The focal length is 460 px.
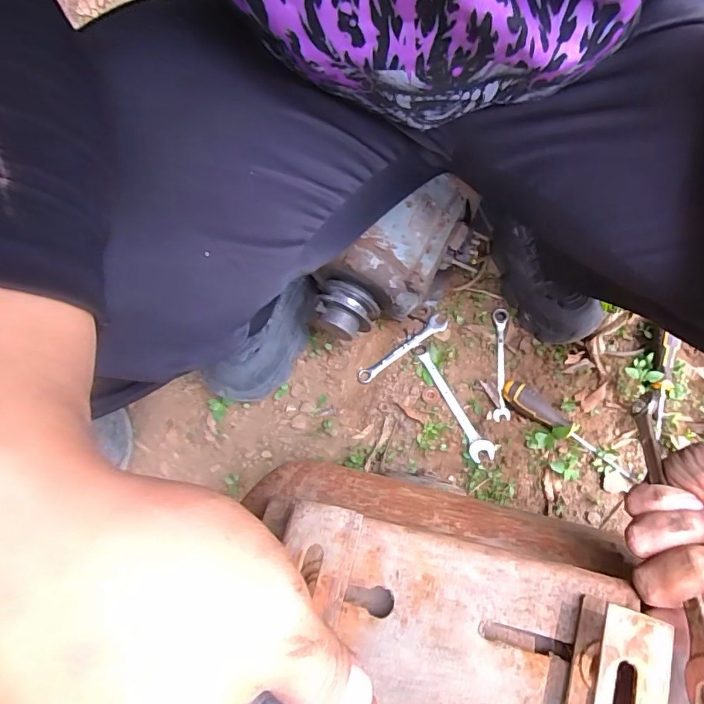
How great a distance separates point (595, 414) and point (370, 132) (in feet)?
1.411

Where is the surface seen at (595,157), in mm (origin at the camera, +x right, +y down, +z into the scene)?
(184, -146, 315)

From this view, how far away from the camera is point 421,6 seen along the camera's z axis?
21.5cm

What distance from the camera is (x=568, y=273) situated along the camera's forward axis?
0.523 meters

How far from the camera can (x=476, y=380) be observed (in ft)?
1.924

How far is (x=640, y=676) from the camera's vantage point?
185 mm

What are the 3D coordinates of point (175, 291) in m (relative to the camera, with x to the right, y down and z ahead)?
(-0.088, -0.031, 0.257)

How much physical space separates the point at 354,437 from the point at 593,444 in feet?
0.978

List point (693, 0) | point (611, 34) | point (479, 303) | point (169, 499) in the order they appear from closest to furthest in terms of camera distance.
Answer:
1. point (169, 499)
2. point (611, 34)
3. point (693, 0)
4. point (479, 303)

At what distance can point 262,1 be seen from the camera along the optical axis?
22.7cm

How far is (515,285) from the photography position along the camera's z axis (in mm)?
590

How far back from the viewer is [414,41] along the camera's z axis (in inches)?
9.26

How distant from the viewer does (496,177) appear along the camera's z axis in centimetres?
40.9

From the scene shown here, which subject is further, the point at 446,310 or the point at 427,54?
the point at 446,310

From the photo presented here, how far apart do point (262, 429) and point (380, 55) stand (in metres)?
0.468

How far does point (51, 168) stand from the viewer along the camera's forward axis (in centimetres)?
17.8

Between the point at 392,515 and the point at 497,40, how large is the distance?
28.7 centimetres

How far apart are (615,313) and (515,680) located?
0.480 metres

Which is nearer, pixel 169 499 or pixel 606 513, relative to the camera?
pixel 169 499

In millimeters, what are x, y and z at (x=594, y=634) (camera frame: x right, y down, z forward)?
(123, 143, 217)

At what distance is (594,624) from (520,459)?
1.081 feet

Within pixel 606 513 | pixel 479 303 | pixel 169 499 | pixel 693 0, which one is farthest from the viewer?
pixel 479 303

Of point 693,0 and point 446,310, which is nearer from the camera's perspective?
point 693,0
